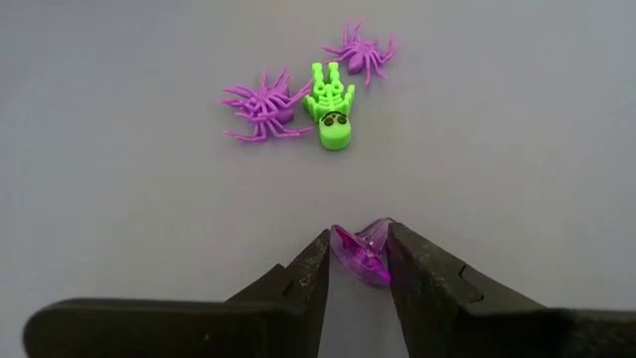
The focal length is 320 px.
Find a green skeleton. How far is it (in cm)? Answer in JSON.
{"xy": [328, 105], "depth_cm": 11.7}
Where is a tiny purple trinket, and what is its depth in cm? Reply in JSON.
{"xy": [356, 248], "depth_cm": 10.2}
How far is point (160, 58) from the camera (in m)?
0.14
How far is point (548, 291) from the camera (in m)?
0.10
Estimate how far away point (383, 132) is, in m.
0.12
